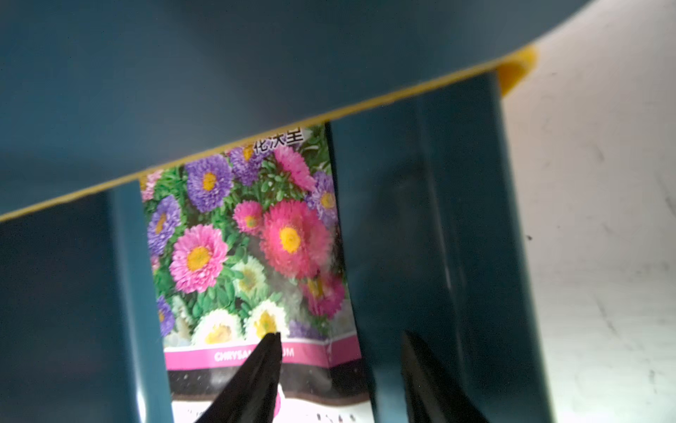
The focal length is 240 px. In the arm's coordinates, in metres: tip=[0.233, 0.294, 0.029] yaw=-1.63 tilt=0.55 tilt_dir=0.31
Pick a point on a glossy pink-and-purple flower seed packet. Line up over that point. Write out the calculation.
Glossy pink-and-purple flower seed packet: pixel (247, 265)
Spot straight below the gripper: (347, 326)
Error right in the picture ≈ -0.051 m
Error up in the picture ≈ 0.025 m
Picture right, in the arm's axes = (cos(yaw), sin(yaw)) = (cos(-1.63), sin(-1.63)) = (-0.059, -0.998)
Picture up, in the arm's axes = (-sin(yaw), cos(yaw)) = (0.998, -0.059)
Move = error right · picture right + error up · picture up = -0.051 · (-0.059, -0.998) + 0.025 · (0.998, -0.059) = (0.028, 0.049) m
New position = tip + move = (0.233, 0.294) + (0.028, 0.049) = (0.261, 0.343) m
Distance to move = √(0.028² + 0.049²) = 0.056 m
Lined up to begin with (within 0.02 m)? 0.056 ≥ 0.02, so no
